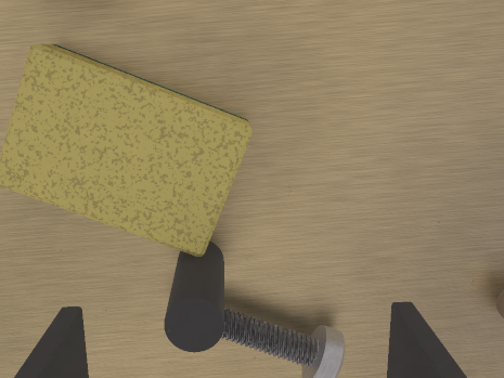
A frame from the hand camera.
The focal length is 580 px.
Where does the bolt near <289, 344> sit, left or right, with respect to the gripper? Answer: right
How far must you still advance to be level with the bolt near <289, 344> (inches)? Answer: 5.5 inches
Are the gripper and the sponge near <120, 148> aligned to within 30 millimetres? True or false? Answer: false
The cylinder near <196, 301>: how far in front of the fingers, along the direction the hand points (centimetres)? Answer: 8.8 centimetres
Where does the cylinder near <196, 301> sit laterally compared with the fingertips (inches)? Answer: 0.6 inches to the left
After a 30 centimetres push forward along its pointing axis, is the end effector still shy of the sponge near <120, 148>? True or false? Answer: false
